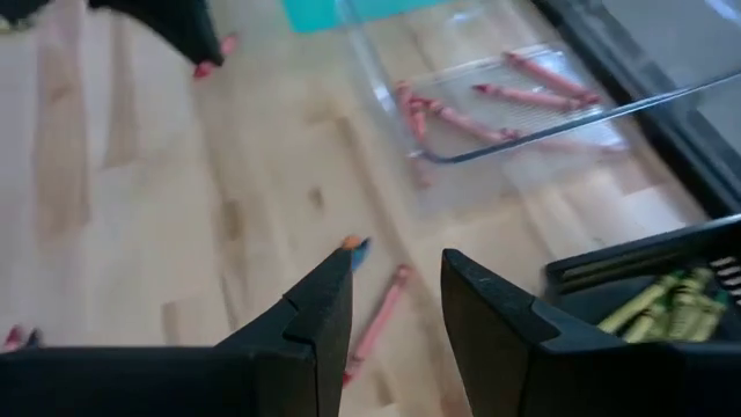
By how much should the gripper move forward to bring its tips level with the red crayon at (x=559, y=82)? Round it. -> Roughly 25 cm.
How much higher or lower than the tool line is the red crayon at (x=559, y=82), as seen by the wrist camera? Round it. -> Estimate: 4 cm up.
Is the red crayon at (x=559, y=82) to the gripper's left or to its right? -> Right, as far as I can tell.
